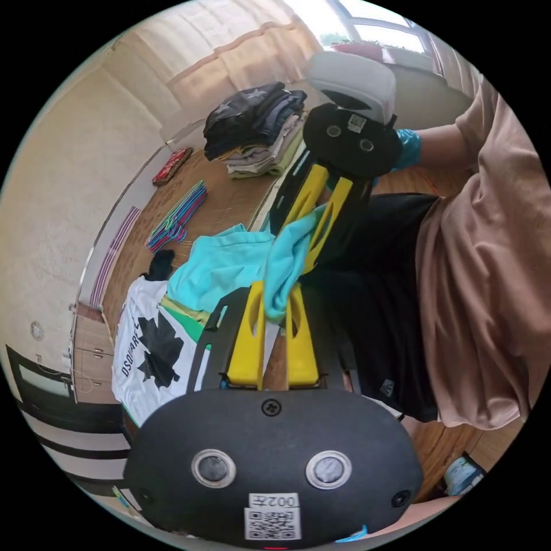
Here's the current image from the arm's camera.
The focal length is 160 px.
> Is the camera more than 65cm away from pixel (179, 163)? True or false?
true
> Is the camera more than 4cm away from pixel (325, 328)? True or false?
true
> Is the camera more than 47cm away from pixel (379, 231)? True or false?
false
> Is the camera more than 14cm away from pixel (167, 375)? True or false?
true
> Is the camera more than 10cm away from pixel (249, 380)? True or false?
false
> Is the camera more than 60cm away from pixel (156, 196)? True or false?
true
